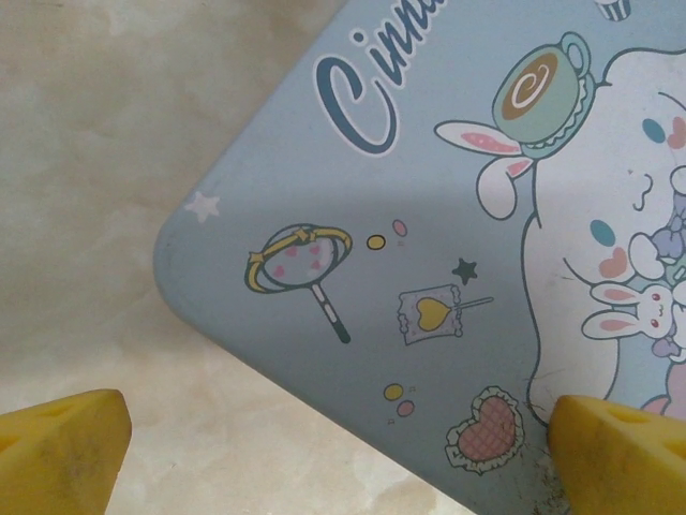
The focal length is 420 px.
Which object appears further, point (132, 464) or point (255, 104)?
point (255, 104)

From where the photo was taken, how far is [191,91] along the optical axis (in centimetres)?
15.8

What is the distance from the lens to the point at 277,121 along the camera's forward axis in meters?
0.084

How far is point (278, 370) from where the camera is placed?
0.081 m

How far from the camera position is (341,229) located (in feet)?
0.279

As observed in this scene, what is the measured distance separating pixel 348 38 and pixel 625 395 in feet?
0.332

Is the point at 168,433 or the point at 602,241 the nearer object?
the point at 602,241

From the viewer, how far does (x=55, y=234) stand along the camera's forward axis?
14.1 centimetres

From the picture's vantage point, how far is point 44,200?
141mm

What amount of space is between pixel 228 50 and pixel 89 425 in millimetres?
140

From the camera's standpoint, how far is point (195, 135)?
0.156m

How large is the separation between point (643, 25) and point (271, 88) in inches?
4.72

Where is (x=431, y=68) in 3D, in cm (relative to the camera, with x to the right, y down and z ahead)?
(2.1, -4.3, 9.3)

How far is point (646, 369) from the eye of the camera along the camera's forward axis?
0.098 metres

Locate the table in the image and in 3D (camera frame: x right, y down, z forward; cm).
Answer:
[86, 161], at (-8.7, -3.5, 14.6)

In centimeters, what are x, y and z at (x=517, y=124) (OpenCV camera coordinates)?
(4.2, -3.2, 9.7)

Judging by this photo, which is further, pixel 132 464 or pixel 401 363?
pixel 132 464

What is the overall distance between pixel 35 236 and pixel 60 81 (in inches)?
2.20
